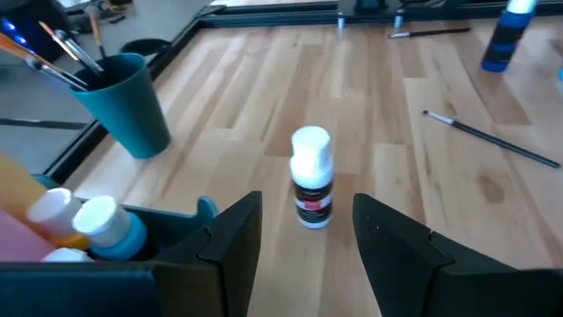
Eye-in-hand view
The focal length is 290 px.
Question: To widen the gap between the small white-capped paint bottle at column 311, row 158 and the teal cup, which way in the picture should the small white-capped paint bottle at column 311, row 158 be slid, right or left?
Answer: right

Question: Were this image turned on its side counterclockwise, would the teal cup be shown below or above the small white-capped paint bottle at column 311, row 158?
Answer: below

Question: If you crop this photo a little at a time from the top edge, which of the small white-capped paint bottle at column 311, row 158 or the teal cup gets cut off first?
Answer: the teal cup

